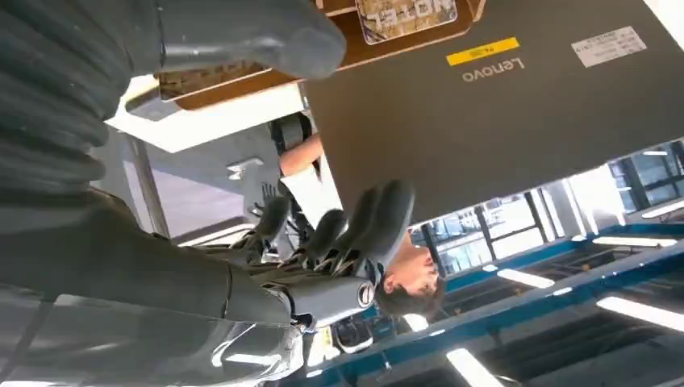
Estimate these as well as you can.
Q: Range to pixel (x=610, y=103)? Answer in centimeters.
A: 33.8 centimeters
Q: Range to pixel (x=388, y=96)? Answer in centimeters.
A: 34.4 centimeters
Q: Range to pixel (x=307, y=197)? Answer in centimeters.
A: 105.7 centimeters
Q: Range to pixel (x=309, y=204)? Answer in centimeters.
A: 107.1 centimeters
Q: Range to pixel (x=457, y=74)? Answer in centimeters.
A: 35.1 centimeters
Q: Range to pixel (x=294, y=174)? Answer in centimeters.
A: 100.7 centimeters
